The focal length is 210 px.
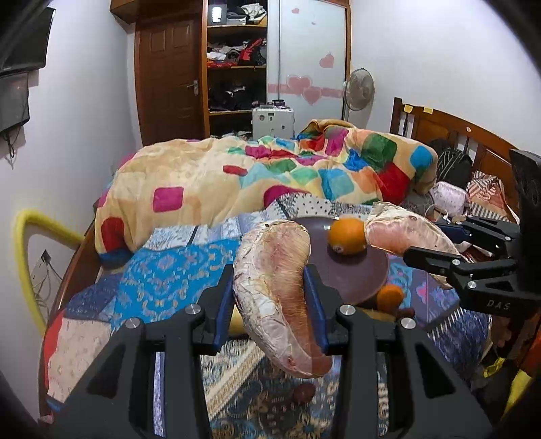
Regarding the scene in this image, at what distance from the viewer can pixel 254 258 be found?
108mm

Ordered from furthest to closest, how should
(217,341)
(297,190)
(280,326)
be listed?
(297,190), (280,326), (217,341)

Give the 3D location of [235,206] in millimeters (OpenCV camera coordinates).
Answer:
(-87, -27, 507)

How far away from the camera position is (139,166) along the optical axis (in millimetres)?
584

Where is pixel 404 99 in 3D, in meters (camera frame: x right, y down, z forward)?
(1.088, -0.964, 1.232)

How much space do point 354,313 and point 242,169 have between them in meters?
0.66

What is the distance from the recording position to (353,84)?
4.616 feet

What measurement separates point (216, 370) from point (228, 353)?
24mm

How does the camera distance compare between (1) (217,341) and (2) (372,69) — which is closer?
(1) (217,341)

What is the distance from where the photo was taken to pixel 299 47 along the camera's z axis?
1.54 meters

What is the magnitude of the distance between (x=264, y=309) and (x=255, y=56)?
88.06 inches

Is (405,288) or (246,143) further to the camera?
(246,143)

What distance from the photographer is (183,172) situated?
0.61m

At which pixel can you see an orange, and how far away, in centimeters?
[348,235], 27.6 centimeters

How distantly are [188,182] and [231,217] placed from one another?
19.3 cm

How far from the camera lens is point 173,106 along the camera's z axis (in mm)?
2068

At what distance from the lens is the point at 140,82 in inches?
68.91

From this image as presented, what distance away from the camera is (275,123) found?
1.62 m

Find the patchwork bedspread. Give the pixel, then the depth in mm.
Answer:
(162,280), 266 mm
